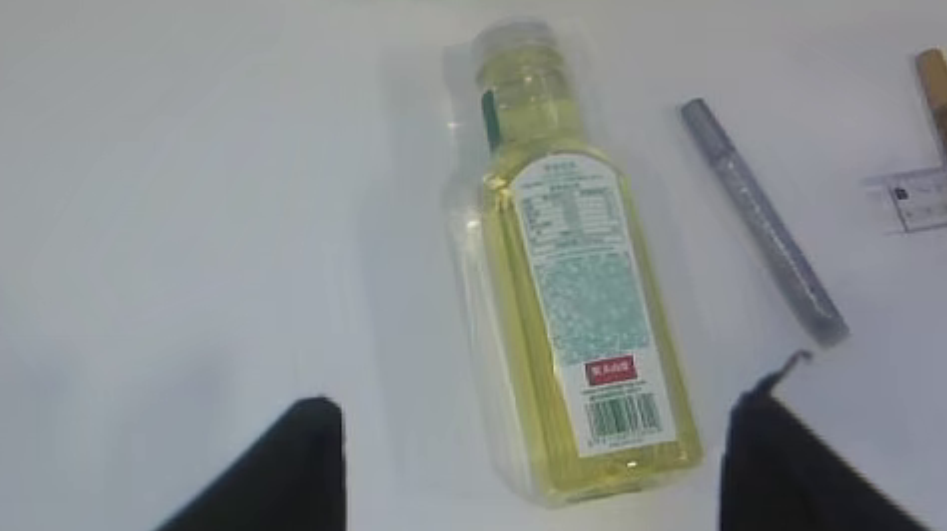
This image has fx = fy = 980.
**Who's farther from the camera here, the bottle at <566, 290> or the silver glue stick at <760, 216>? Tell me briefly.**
Probably the silver glue stick.

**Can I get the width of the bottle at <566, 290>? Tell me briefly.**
About 6.1 cm, judging by the image.

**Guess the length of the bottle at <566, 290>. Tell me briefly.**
It's about 20.3 cm long.

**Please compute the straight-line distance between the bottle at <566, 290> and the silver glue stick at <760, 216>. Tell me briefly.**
12.6 cm or so.

